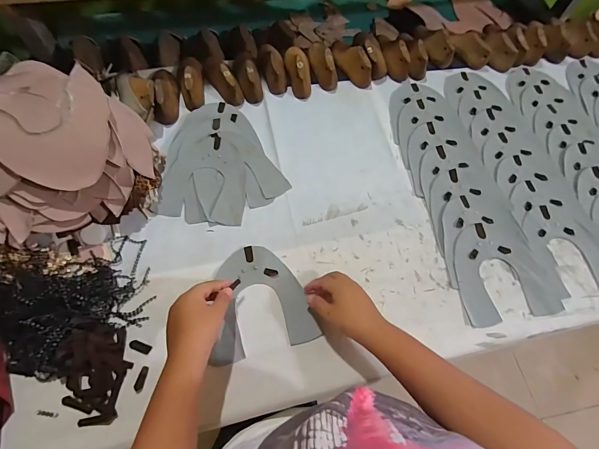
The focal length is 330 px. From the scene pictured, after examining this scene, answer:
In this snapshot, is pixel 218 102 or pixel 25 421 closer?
pixel 25 421

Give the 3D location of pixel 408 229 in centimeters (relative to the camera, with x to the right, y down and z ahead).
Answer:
(18.8, 0.9, 57.9)

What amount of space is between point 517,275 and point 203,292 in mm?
493

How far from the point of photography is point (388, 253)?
0.558m

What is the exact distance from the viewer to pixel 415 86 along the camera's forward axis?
73.7cm

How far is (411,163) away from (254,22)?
2.323 ft

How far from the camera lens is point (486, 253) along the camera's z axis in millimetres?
562

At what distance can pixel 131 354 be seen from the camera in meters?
0.464

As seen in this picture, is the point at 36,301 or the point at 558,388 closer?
the point at 36,301

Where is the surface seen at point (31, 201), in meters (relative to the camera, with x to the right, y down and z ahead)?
(-0.383, -0.032, 0.479)

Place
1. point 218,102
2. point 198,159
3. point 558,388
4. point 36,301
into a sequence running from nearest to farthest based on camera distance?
1. point 36,301
2. point 198,159
3. point 218,102
4. point 558,388

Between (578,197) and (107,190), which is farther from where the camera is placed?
(578,197)

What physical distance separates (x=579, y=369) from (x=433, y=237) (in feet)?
3.838

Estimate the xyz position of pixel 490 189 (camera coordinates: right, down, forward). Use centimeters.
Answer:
(35.4, -6.6, 62.0)

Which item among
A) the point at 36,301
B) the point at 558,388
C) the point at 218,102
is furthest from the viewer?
the point at 558,388

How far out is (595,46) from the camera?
0.789m

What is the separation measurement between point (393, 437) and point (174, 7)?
1205 millimetres

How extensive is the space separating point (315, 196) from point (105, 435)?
0.454 m

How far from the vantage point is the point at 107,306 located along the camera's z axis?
488 mm

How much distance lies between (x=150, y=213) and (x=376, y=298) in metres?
0.399

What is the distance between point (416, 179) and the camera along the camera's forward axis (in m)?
0.629

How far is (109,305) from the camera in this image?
19.29 inches

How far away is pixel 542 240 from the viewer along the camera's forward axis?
57.7cm
